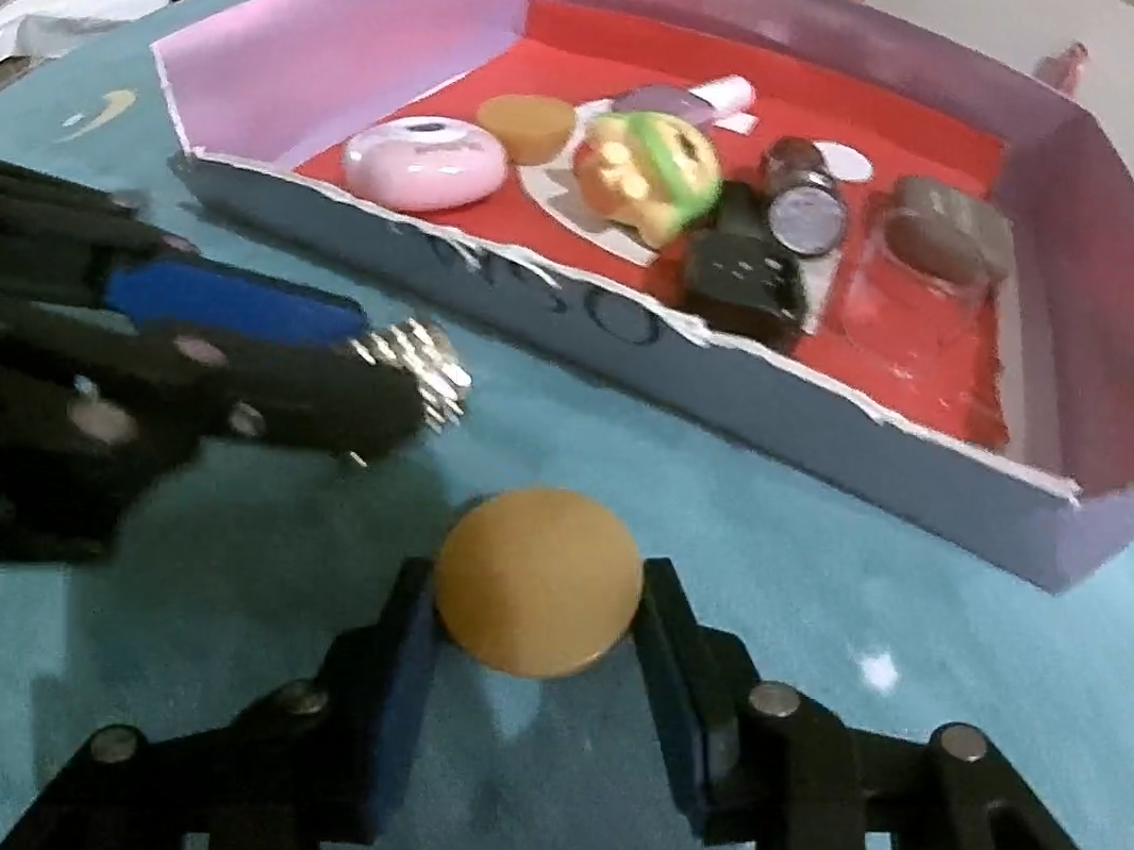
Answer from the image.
Question: how wide is the smooth orange ball, more than 3 in? (yes/no)
Answer: no

Question: How much distance separates the camera from the smooth orange ball? Roughly is fine.
Answer: approximately 4 in

